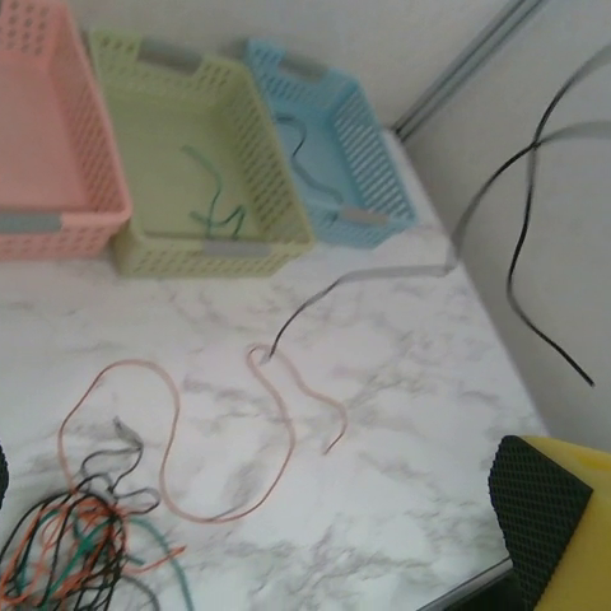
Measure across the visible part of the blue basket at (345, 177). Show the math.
Actual span ≈ 31.1 cm
Edges: (297, 56), (375, 245)
Span in pixels = √((375 - 297)² + (245 - 56)²) = 204 px
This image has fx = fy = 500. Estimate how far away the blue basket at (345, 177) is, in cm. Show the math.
Distance from the camera = focal length × actual span / span in pixels = 500 × 31.1 / 204 = 76.2 cm
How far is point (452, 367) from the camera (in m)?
0.69
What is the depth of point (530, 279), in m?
0.81
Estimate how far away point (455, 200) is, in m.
0.92
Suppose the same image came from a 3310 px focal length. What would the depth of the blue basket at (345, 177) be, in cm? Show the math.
Distance from the camera = focal length × actual span / span in pixels = 3310 × 31.1 / 204 = 504.6 cm
